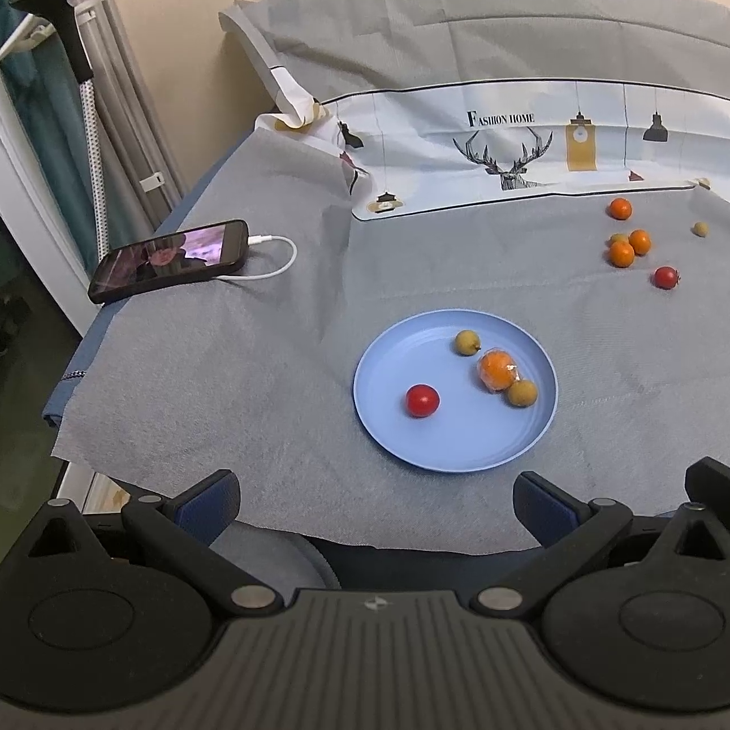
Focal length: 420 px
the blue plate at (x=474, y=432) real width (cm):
19.9
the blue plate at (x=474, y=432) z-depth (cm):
38.5
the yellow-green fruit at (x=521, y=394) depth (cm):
38.6
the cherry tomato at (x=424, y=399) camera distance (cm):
39.2
